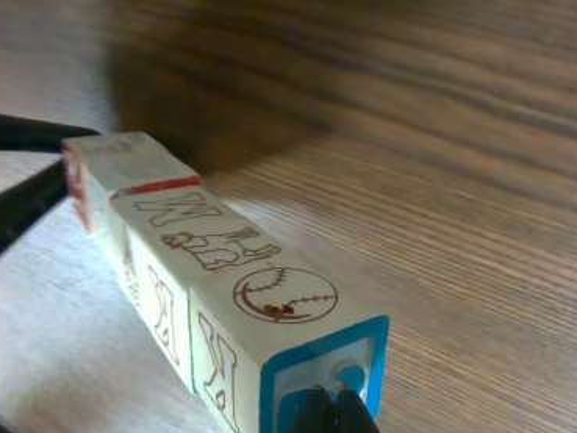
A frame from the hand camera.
Input: Is the point at (141, 252) in excess of 200 mm from the lens?
Output: nope
Input: Seen from the camera, which is farther off, the point at (421, 324) or the point at (479, 183)?
Output: the point at (421, 324)
Input: How far back from the lens is the point at (179, 313) (mm)?
Output: 115 mm
Input: the camera and the blocks seen at (215, 277) more than 50 mm apart?
Output: yep
Input: What's the distance to the point at (80, 352) from the camera position (mm)?
Output: 304 mm
